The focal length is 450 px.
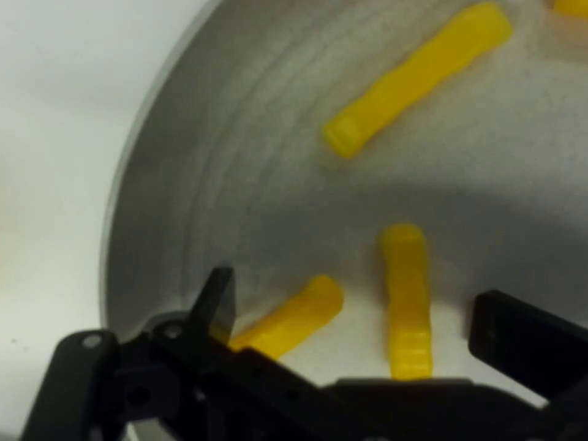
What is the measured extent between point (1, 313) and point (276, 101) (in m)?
0.140

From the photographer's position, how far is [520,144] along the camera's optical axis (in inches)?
5.14

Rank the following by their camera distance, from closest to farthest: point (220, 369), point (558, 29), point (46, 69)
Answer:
point (220, 369) → point (558, 29) → point (46, 69)

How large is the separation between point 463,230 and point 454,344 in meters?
0.039

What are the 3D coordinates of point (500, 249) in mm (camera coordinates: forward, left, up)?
(139, -61, -9)

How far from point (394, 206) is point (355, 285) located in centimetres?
2.9

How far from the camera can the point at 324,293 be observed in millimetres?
148

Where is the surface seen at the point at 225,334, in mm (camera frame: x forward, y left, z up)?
(137, 21, -35)

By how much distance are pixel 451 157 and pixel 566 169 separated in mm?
31

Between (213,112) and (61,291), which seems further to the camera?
(61,291)

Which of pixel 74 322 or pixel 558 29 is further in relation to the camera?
pixel 74 322

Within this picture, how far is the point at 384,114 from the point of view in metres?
0.128

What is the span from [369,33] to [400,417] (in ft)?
0.321

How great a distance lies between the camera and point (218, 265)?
0.152 metres

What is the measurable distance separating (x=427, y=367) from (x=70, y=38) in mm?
155

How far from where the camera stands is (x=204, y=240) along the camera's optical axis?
0.492 feet

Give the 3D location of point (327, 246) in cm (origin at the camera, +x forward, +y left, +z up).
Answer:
(14.6, -1.1, -0.8)

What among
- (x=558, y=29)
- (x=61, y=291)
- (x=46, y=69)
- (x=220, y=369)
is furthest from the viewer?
(x=61, y=291)

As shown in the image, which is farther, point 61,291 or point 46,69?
point 61,291

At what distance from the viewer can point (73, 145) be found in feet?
0.491

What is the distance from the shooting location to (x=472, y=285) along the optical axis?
0.472 feet

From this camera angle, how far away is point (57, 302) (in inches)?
6.65

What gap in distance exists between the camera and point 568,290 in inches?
5.52
